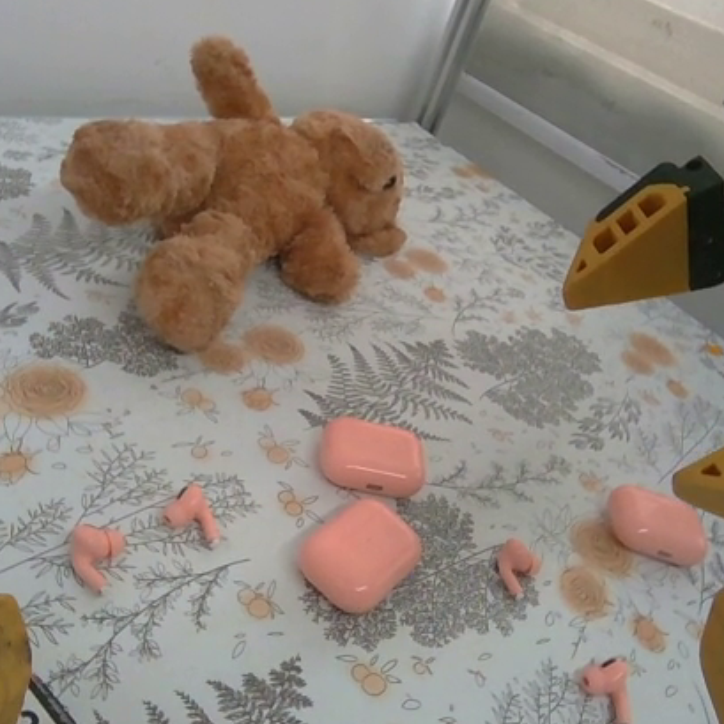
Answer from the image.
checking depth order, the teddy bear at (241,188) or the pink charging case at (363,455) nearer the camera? the pink charging case
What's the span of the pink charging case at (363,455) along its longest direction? 2.3 in
